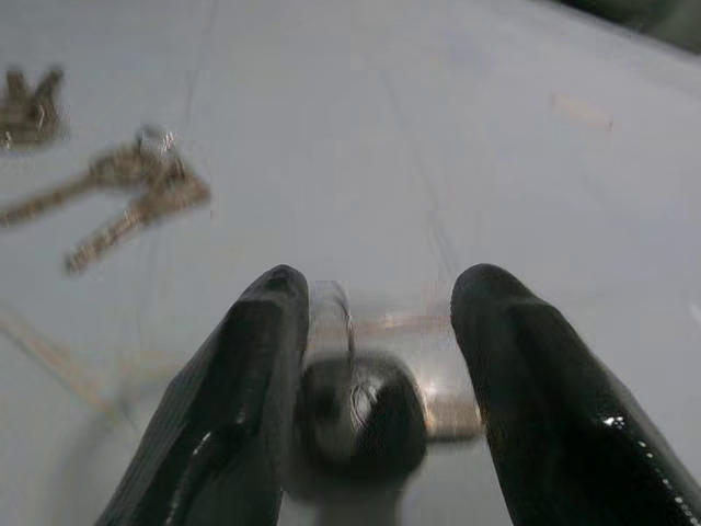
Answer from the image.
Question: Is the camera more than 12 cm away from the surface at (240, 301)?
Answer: No

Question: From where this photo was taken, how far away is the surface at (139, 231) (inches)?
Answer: 5.9 in

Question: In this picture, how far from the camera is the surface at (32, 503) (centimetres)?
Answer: 9.2 cm

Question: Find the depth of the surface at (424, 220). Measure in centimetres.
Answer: 19.1 cm

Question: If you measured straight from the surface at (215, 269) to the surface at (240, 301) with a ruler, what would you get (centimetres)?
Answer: 7.5 cm

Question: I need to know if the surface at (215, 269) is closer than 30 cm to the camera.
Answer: Yes

